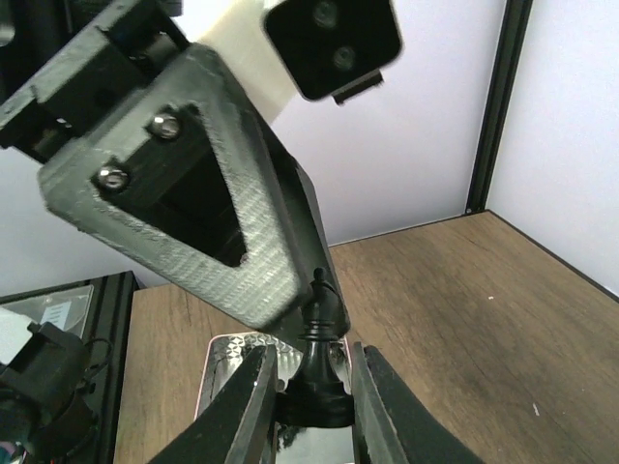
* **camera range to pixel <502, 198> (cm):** 78.0
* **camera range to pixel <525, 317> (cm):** 54.0
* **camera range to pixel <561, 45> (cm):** 59.1
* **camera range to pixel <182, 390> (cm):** 47.4
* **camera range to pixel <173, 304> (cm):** 60.3
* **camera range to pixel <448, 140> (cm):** 75.0
